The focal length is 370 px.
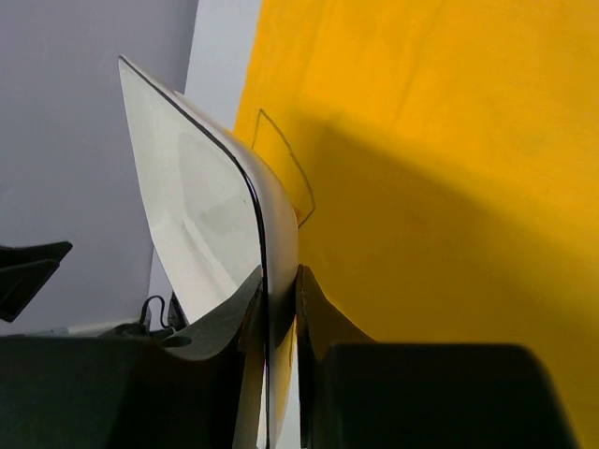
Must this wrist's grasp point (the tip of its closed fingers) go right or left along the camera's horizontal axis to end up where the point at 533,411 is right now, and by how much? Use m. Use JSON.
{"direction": "right", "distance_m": 0.026}

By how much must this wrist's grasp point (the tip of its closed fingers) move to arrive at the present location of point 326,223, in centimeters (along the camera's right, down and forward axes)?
(3.2, -2.3, 21.0)

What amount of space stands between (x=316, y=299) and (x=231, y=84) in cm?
51.0

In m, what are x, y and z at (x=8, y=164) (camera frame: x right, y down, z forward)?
(-0.572, -0.130, 0.712)

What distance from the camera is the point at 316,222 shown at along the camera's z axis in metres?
0.373

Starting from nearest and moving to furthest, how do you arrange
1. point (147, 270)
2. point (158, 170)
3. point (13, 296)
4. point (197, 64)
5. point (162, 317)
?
1. point (158, 170)
2. point (13, 296)
3. point (197, 64)
4. point (162, 317)
5. point (147, 270)

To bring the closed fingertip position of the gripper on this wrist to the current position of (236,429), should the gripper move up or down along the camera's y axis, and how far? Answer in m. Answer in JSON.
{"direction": "down", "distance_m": 0.021}

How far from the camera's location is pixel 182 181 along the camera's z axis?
229 mm

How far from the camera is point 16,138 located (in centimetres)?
69.5

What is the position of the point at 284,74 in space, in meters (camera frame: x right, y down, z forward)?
(-0.017, -0.176, 0.412)

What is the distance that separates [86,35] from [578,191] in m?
0.787

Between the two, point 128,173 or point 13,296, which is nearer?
point 13,296

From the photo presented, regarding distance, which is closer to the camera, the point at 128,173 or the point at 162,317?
the point at 128,173

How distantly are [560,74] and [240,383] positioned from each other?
22.3 centimetres

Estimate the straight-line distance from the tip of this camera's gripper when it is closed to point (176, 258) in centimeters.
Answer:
14.1

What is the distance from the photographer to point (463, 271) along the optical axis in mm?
239

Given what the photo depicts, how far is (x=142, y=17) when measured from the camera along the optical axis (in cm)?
68.3

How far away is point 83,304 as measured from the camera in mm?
964

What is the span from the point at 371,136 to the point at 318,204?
9.2cm

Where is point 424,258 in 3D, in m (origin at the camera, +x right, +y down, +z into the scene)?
(0.090, 0.021, 0.265)

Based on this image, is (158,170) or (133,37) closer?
(158,170)

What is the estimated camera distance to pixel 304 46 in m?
0.379

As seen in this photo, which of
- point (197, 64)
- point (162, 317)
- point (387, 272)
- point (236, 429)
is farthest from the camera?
point (162, 317)

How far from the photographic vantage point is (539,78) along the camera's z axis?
0.198 metres

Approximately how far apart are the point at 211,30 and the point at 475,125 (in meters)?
0.524

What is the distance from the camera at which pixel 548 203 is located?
196 millimetres

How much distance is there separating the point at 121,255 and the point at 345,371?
1019 mm
